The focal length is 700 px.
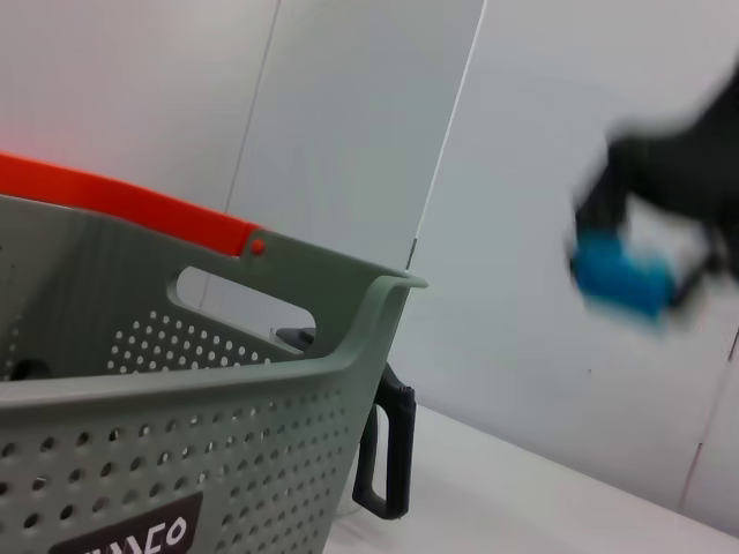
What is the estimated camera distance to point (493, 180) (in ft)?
2.917

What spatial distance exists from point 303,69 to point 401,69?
18.3 centimetres

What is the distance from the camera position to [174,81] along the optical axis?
1.810 ft

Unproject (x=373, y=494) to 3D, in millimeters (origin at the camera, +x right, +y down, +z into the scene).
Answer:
(8, 151, 499)

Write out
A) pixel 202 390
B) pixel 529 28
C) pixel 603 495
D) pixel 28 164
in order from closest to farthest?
pixel 202 390 → pixel 28 164 → pixel 603 495 → pixel 529 28

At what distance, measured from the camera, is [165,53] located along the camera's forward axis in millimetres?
531

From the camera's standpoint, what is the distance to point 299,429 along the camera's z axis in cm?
28.0

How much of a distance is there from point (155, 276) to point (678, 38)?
2.164ft

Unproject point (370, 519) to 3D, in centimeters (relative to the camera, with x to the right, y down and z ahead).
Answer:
(0.6, 17.9, 53.0)

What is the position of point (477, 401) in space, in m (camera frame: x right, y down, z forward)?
(0.146, 0.151, 0.890)

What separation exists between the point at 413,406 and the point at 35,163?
0.285m

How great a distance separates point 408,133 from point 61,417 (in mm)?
753

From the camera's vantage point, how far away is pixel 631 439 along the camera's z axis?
80.8cm

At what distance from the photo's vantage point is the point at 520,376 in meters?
0.867

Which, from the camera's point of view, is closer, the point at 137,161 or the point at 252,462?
the point at 252,462

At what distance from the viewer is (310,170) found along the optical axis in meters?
0.760

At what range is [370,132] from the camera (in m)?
0.831

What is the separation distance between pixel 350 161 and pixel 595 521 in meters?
0.460

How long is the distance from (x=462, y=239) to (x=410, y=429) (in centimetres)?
46.0

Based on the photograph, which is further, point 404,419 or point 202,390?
point 404,419

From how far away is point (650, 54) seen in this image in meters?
0.813

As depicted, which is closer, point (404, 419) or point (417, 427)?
point (404, 419)

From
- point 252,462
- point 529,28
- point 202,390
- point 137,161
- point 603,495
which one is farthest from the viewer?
point 529,28
